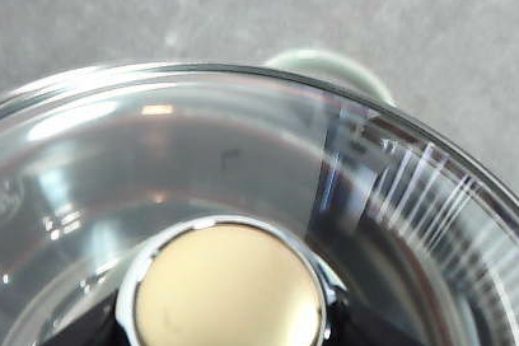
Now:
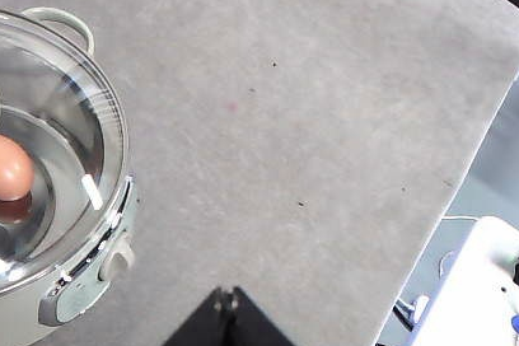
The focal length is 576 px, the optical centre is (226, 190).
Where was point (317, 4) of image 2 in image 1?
out of view
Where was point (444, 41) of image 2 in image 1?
out of view
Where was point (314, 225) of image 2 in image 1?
out of view
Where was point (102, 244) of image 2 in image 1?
out of view
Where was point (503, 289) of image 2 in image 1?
out of view
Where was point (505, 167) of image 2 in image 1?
out of view
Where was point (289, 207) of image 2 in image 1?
out of view
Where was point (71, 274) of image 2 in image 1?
out of view
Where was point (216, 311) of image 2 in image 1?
on the gripper
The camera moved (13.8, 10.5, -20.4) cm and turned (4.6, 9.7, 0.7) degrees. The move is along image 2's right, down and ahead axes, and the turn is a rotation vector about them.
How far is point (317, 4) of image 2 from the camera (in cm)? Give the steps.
In image 1: out of view, so can't triangulate
Estimated depth ≈ 74.7 cm
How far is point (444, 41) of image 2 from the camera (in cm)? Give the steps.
In image 1: out of view, so can't triangulate
Estimated depth ≈ 76.6 cm
